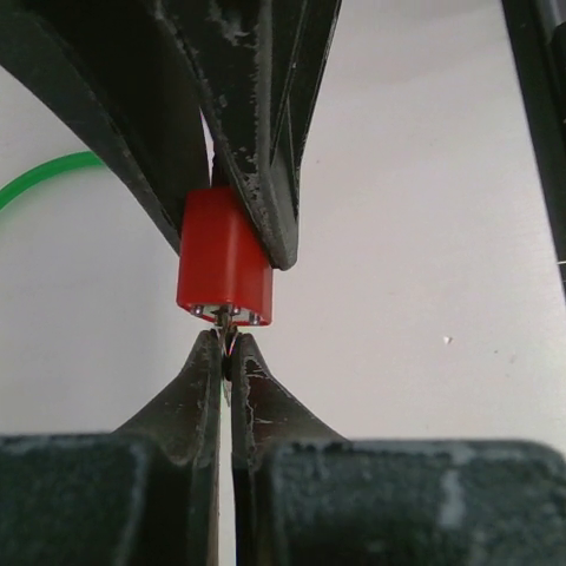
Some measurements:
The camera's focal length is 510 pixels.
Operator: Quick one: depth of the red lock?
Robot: 12.2 centimeters
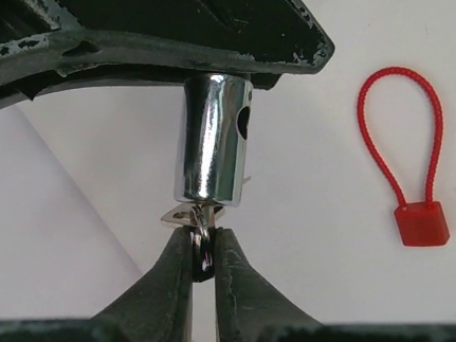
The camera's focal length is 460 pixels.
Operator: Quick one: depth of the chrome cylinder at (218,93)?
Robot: 13.7 centimeters
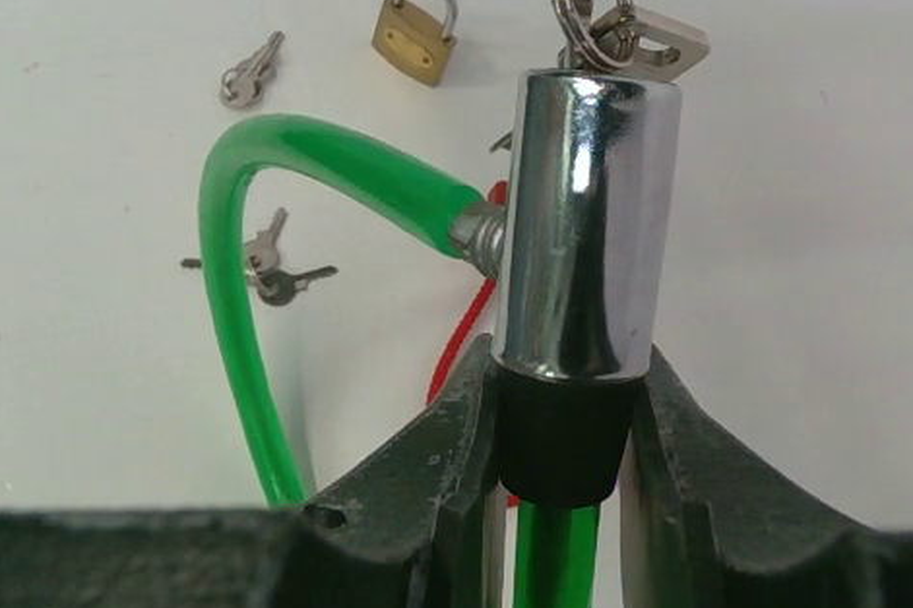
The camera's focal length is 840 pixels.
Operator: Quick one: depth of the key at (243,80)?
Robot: 36.1 centimeters
